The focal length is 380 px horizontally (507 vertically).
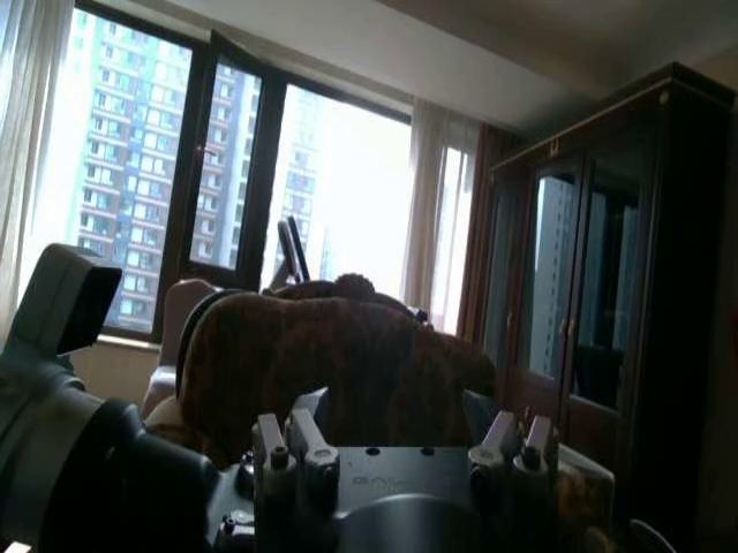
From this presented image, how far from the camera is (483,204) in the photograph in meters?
3.027

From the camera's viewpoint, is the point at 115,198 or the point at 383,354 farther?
the point at 115,198

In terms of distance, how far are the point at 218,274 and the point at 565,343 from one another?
2276mm

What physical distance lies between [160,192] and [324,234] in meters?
1.161

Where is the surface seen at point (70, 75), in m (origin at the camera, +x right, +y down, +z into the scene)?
(-1.977, -1.010, 2.425)

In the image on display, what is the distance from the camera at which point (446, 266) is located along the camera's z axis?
3061 mm

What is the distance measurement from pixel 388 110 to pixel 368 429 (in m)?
2.405

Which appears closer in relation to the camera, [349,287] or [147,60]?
[349,287]

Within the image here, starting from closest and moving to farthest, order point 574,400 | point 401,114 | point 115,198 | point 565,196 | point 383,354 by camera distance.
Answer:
point 383,354 < point 574,400 < point 565,196 < point 115,198 < point 401,114

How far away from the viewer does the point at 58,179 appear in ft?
7.938

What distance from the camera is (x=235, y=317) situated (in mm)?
981

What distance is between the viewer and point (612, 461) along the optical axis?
164.7cm

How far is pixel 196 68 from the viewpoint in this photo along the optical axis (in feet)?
8.636

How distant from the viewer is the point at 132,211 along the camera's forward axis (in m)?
2.537

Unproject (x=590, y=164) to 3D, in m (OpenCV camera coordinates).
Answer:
(1.169, -0.475, 2.005)

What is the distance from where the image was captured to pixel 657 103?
166.7 centimetres

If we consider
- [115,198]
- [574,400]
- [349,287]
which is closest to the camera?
[349,287]

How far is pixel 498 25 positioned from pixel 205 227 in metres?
2.142

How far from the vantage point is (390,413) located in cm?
108.5

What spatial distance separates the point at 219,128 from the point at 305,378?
214.4 cm

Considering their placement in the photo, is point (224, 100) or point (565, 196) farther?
point (224, 100)

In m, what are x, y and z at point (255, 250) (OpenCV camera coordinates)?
(-0.867, -0.173, 2.743)

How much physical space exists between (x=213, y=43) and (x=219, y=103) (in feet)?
1.018
